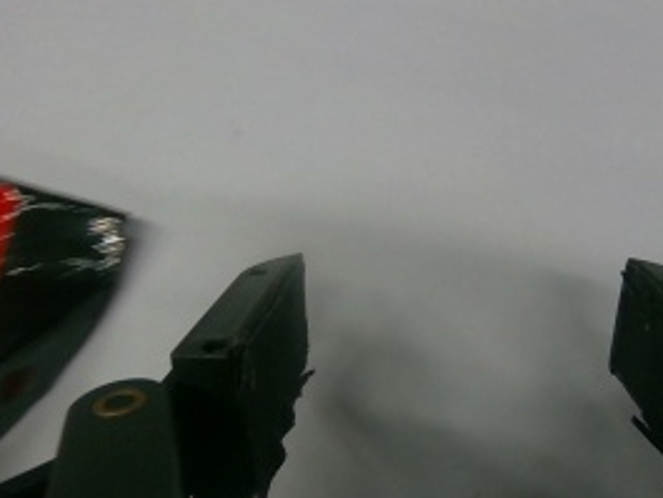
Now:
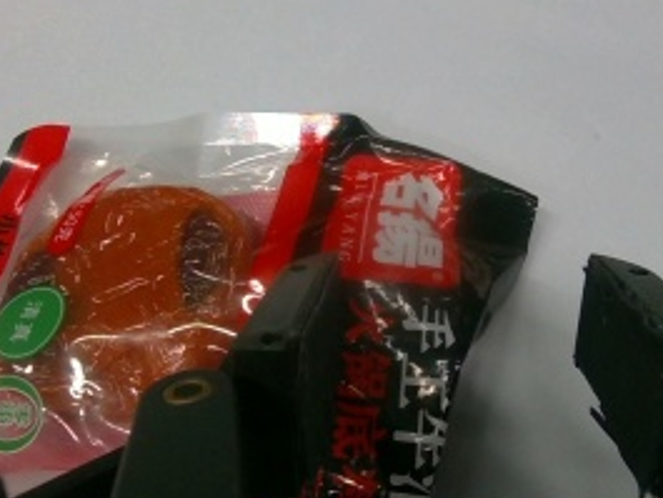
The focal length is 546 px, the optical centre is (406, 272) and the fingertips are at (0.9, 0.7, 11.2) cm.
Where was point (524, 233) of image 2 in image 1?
[109, 262]
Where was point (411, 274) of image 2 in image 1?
out of view
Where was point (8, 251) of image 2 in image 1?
out of view
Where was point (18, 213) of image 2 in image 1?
out of view
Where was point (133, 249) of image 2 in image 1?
out of view
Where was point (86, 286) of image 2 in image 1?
out of view
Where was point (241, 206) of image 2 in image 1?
out of view
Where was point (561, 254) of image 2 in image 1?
[166, 277]
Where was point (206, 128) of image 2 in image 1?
out of view
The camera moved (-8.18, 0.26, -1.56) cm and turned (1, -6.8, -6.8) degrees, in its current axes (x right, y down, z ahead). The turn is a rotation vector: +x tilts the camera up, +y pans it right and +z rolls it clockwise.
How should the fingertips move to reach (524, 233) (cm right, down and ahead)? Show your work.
Same point in image 1: (109, 262)
Lens distortion: small
Corrected for the turn = (109, 262) rotated by (-1, 6.8, 6.8) degrees = (191, 242)
Shift in x = 191 - 524 = -333 px
Pixels from centre = 191 - 406 = -215 px
Depth = (focal length × move right - pixels from centre × move ahead) / shift = (546 × (-8.18) - (-215) × (-1.56)) / (-333) = (-4466.28 - 335.4) / (-333) = -4801.68 / (-333) = 14.4 cm
Right of the camera = (x - centre x) × depth / focal length = (524 - 406) × 14.4 / 546 = 3.1 cm
Down from the camera = (y - centre y) × depth / focal length = (233 - 272) × 14.4 / 546 = -1.0 cm
Offset = (right, down, depth) - fingertips = (3.1, -1.0, 14.4) - (0.9, 0.7, 11.2) = (2.2, -1.7, 3.2) cm
If I closed now, would that point be between the fingertips? no
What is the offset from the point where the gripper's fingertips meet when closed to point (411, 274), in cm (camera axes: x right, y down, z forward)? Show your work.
Same point in image 1: out of view, so can't triangulate
Depth by eye ≈ 12.2 cm
Right of the camera = (x - centre x) × depth / focal length = (411 - 406) × 12.2 / 546 = 0.1 cm
Down from the camera = (y - centre y) × depth / focal length = (274 - 272) × 12.2 / 546 = 0.0 cm
Offset = (right, down, depth) - fingertips = (0.1, 0.0, 12.2) - (0.9, 0.7, 11.2) = (-0.8, -0.7, 1.0) cm
If I closed now, would that point be between the fingertips? maybe
